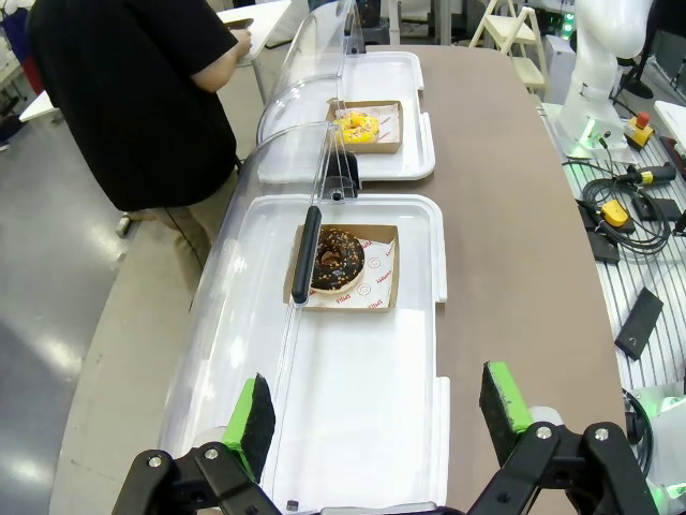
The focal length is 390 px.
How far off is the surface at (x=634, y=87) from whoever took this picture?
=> 225.6 cm.
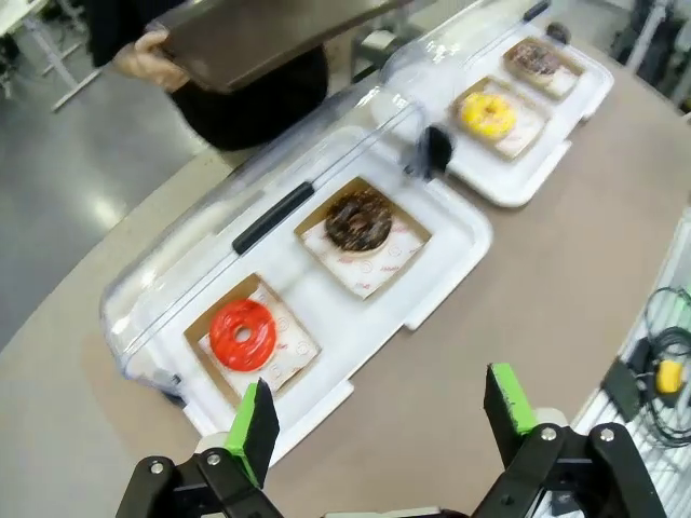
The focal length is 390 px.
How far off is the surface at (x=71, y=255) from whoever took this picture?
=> 164.7 cm.
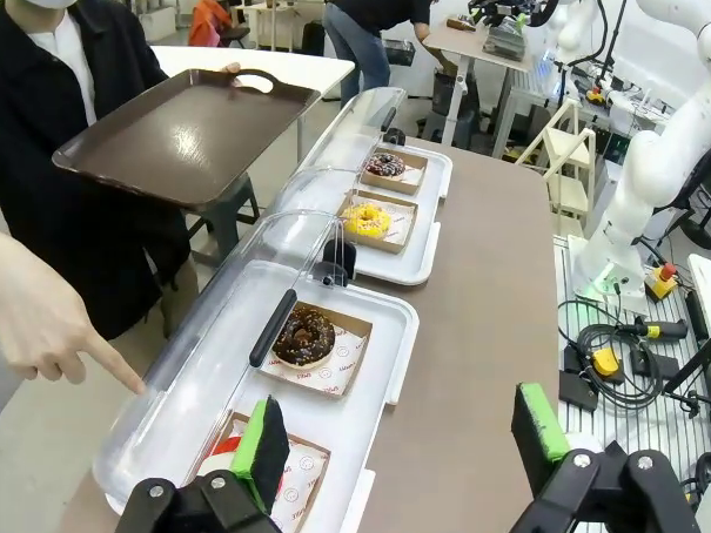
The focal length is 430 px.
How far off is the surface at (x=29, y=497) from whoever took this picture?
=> 102.3 cm.
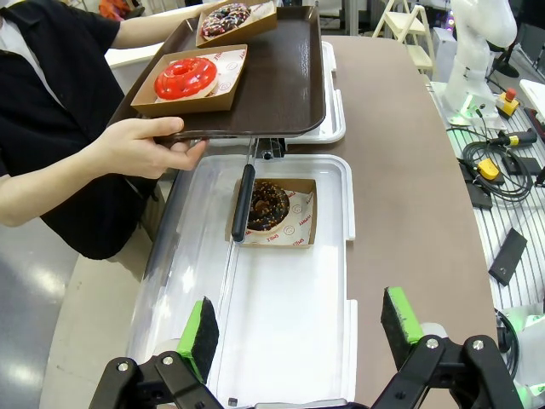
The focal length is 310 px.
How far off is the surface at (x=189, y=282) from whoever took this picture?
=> 47.2 cm.
